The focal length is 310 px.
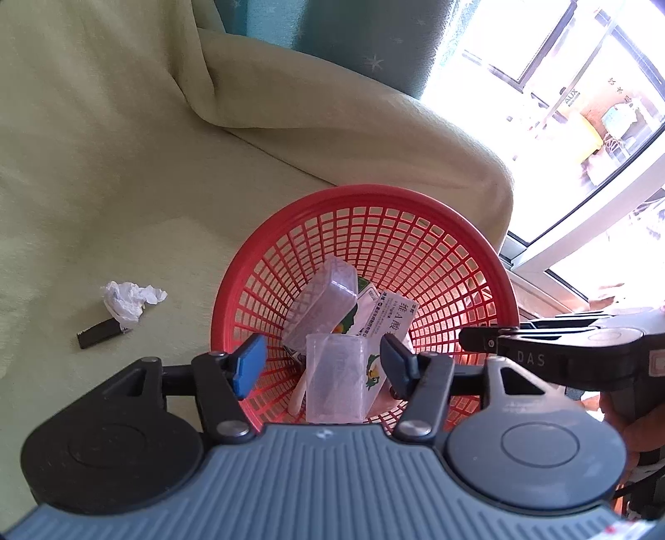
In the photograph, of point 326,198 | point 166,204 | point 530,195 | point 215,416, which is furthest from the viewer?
point 530,195

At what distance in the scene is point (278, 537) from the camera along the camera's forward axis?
35 millimetres

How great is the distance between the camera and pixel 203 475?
0.046 m

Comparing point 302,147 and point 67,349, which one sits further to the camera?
point 302,147

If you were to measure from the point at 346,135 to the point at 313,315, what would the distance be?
286mm

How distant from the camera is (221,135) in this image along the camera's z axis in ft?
1.563

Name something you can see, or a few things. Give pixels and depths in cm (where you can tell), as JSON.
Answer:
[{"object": "printed carton", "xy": [387, 319]}, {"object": "teal curtain", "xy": [353, 37], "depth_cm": 32.9}, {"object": "small black strip", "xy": [97, 335], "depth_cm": 29.1}, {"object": "red mesh basket", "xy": [365, 195]}, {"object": "bright window", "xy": [581, 104]}, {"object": "clear plastic cup", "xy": [335, 378]}]

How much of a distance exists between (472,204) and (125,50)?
0.525m

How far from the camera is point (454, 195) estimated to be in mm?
403

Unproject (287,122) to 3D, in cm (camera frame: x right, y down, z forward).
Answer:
(-6.2, -22.4, 42.3)

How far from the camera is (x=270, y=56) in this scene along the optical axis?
349mm

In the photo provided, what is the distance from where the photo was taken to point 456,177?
0.383m

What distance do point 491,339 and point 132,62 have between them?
1.675ft

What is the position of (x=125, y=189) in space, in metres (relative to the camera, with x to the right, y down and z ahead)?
(-0.303, -0.125, 0.380)

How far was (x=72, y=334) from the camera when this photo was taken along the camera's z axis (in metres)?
0.285

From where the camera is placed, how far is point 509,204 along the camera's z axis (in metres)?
0.363

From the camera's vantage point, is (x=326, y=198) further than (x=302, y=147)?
No

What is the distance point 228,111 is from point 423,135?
303 millimetres
